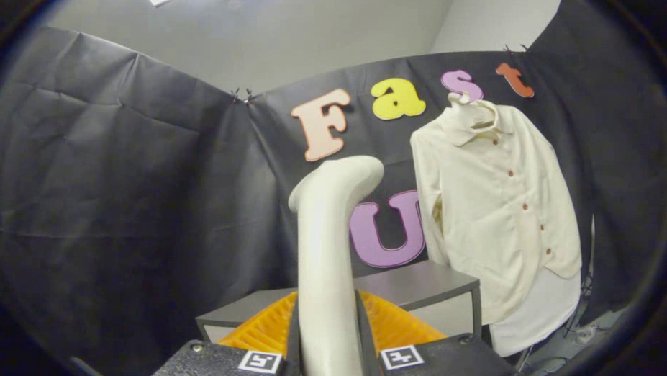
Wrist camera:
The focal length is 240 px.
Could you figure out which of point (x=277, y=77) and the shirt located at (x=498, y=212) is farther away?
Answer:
point (x=277, y=77)
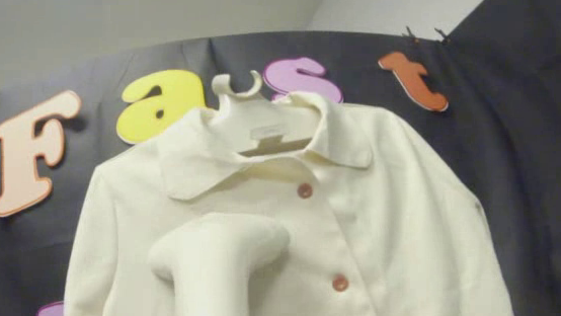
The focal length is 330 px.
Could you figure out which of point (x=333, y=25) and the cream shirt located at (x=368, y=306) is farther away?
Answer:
point (x=333, y=25)
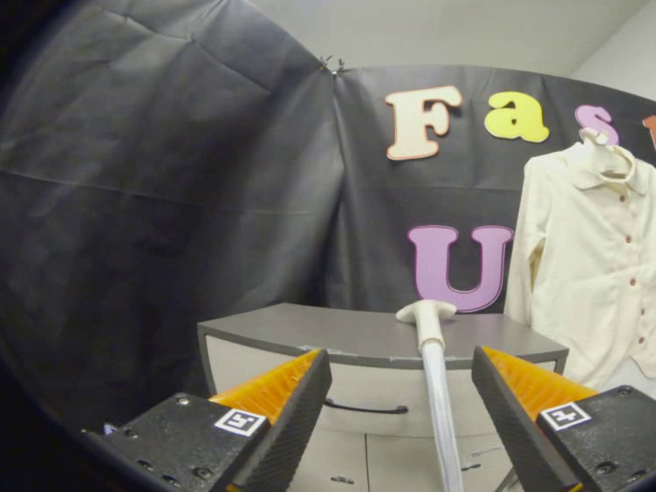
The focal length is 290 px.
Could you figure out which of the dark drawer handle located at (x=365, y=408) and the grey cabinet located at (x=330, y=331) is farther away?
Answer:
the grey cabinet
